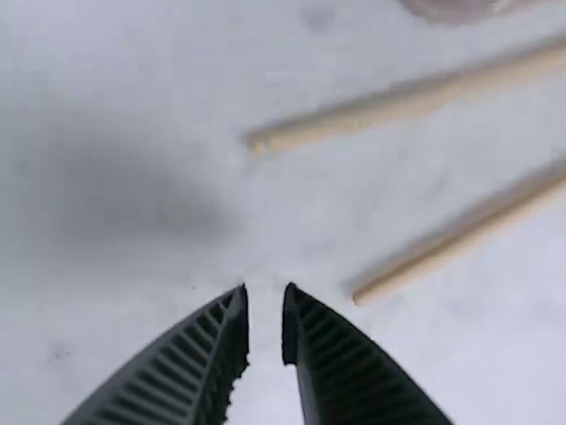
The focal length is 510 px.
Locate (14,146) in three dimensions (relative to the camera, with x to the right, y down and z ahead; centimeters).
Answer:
(-7.4, -1.8, 13.9)

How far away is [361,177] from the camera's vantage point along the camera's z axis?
0.469ft

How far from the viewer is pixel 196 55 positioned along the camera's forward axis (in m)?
0.13

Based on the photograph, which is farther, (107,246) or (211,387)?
(107,246)

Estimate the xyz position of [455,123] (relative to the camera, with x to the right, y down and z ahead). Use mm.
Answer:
(46, -24, 138)

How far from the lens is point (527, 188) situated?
5.75 inches

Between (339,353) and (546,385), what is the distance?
0.10 meters

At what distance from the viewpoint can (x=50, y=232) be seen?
5.82 inches

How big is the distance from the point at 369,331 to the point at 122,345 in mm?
79

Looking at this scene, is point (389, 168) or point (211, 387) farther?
point (389, 168)

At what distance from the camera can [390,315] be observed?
0.16m

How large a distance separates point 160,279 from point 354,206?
0.204 ft

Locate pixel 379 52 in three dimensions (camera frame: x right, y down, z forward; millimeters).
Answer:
(24, -41, 130)

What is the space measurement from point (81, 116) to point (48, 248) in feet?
0.14

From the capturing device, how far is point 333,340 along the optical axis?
0.11 metres

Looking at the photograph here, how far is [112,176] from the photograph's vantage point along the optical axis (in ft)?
0.46

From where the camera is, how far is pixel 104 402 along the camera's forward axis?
91 millimetres

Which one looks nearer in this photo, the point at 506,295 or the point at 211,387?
the point at 211,387

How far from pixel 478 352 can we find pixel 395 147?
0.246 ft

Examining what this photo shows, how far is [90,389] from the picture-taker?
0.17 meters

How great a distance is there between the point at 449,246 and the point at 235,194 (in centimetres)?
6.5
